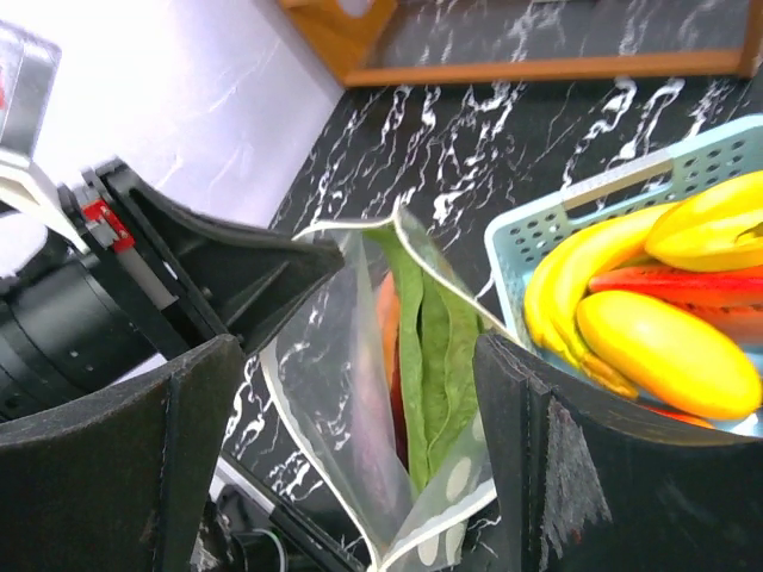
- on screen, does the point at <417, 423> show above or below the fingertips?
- below
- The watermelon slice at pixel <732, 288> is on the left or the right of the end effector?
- right
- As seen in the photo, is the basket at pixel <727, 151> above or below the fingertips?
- above
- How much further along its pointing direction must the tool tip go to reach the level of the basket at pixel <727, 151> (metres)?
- 0.199 metres
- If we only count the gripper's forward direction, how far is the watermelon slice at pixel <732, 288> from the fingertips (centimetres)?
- 9.6 centimetres
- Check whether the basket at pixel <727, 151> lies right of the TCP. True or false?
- true
